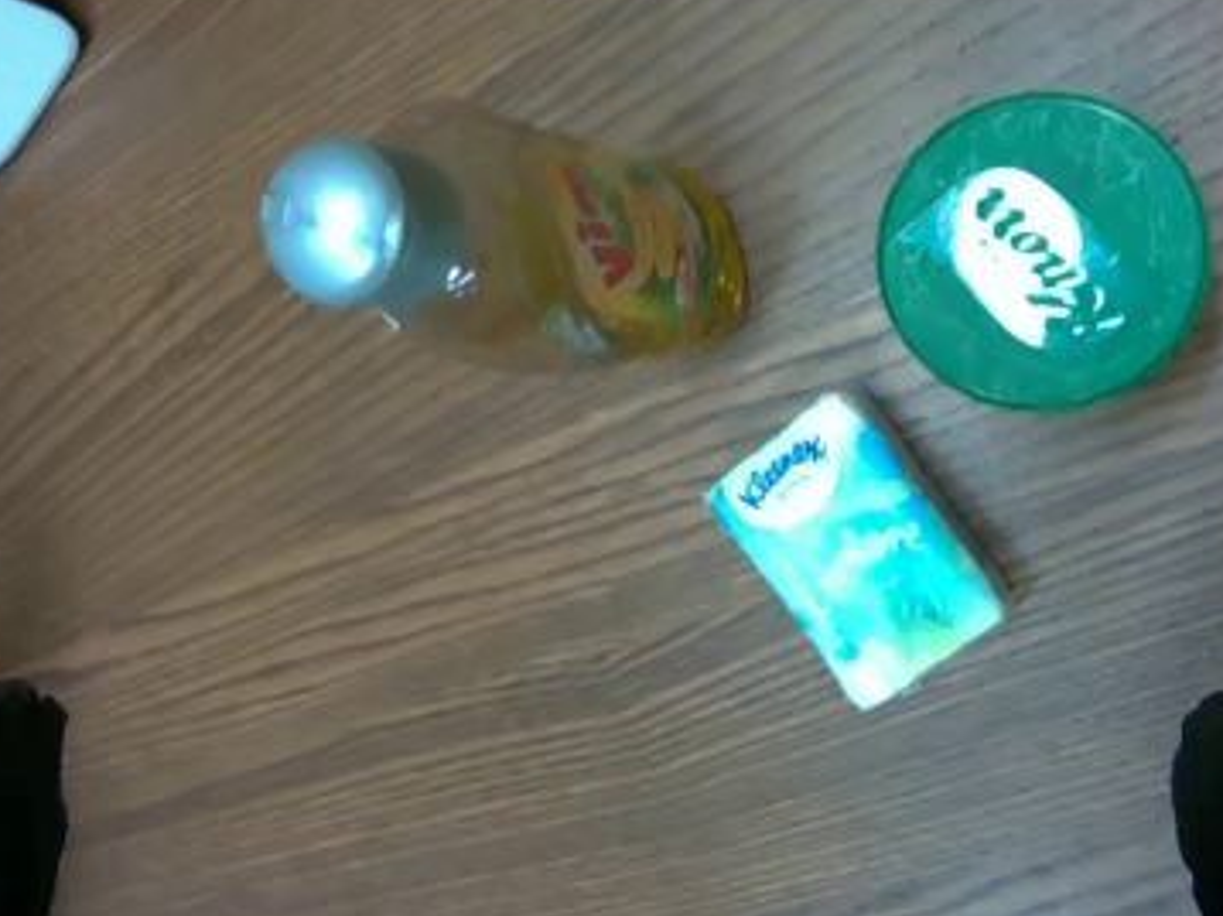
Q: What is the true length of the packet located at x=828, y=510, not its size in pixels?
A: 7.2 cm
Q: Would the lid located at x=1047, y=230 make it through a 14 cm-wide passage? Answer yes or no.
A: yes
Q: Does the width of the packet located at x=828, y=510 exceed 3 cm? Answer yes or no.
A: yes
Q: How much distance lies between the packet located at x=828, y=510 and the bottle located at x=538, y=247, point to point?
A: 11.8 cm
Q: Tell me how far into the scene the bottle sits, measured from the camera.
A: 23.0 cm
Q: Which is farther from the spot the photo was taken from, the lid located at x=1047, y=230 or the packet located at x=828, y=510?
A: the packet
